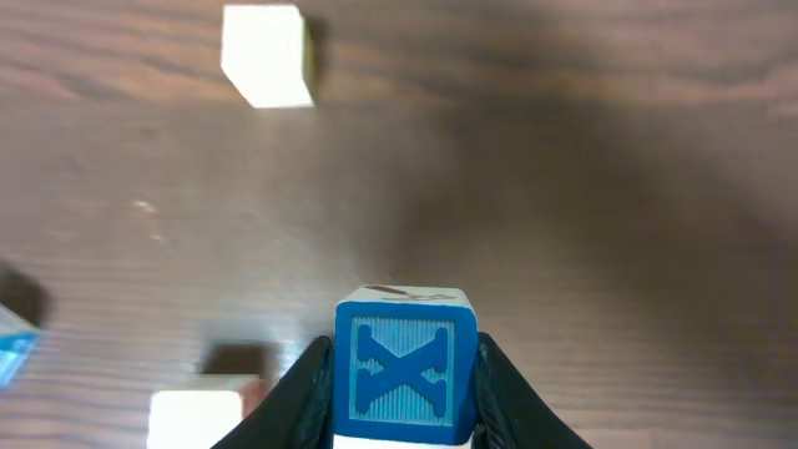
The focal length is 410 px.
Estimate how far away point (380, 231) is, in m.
0.19
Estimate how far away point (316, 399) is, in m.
0.07
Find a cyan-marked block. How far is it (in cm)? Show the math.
Pixel: (405, 326)
Edge pixels: (334, 362), (471, 366)
Size in pixels = √((471 - 334)² + (366 - 362)²) = 137 px
Physical size ≈ 2.8 cm
Distance from the camera = focal length · physical size / size in pixels = 410 · 2.8 / 137 = 8.4 cm
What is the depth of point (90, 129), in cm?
19.3
